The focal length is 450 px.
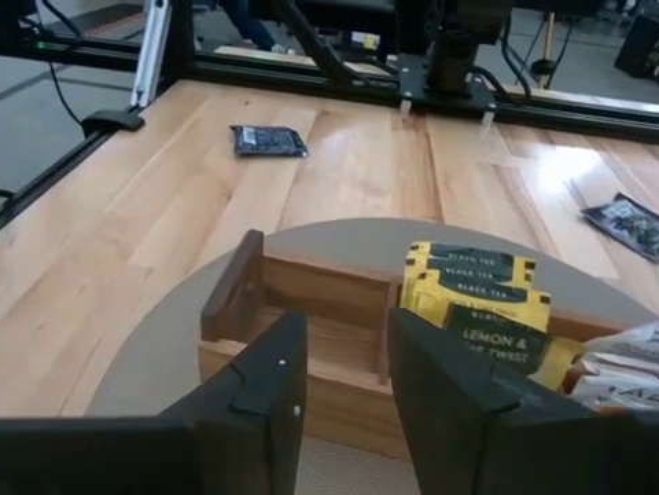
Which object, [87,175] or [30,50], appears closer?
[87,175]

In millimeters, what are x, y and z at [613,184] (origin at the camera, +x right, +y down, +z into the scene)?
(303, -67, 486)

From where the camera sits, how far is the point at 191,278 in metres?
0.298

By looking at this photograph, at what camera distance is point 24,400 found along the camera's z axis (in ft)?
0.707

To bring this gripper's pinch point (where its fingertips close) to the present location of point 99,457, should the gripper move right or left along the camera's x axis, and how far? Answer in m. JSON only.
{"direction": "left", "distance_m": 0.024}

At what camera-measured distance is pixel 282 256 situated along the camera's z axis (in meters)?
0.251

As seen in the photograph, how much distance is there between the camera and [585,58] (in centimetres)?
455.3

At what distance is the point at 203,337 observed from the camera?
0.196 meters

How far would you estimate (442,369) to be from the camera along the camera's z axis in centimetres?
7.5

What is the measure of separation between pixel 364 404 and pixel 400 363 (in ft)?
0.356

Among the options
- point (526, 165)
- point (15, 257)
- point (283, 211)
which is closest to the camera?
point (15, 257)

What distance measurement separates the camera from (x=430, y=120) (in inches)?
22.70

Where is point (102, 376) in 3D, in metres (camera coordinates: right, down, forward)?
(-0.122, 0.069, 0.232)

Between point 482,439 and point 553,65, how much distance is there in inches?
54.14

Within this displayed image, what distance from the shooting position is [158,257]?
312 mm

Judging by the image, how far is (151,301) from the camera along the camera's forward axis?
0.278m

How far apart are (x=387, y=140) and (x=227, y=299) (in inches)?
14.07

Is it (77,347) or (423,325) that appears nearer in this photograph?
(423,325)

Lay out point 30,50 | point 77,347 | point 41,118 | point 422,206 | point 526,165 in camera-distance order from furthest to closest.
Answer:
1. point 41,118
2. point 30,50
3. point 526,165
4. point 422,206
5. point 77,347

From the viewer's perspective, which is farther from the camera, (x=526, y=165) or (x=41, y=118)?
(x=41, y=118)

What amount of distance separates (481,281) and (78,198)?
0.316 meters

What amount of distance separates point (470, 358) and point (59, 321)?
259 mm

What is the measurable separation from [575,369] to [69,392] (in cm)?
24.0

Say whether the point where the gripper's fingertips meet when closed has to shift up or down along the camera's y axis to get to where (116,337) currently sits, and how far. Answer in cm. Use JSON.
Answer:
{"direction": "down", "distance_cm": 3.3}

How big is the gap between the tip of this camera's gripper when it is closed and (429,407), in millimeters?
32

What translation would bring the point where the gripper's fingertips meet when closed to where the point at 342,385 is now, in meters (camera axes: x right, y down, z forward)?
(0.000, 0.040, 0.082)

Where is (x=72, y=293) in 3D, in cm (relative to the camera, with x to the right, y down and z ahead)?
(-16.4, 2.9, 27.5)
